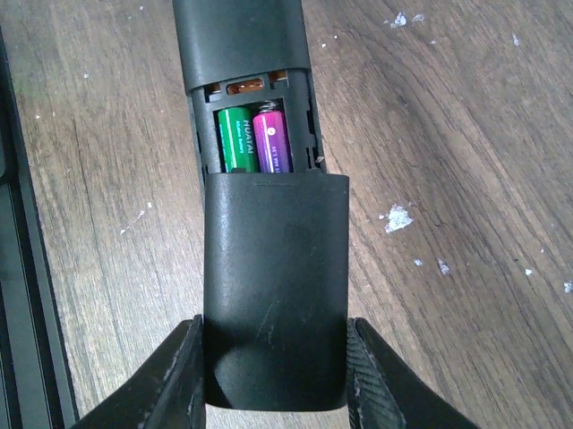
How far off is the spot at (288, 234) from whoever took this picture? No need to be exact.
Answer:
Approx. 9 centimetres
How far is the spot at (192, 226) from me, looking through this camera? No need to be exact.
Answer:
Approx. 26 centimetres
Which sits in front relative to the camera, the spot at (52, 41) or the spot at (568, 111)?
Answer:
The spot at (568, 111)
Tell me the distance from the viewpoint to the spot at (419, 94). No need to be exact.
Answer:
Approx. 26 centimetres
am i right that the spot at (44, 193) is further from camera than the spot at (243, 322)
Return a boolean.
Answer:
True
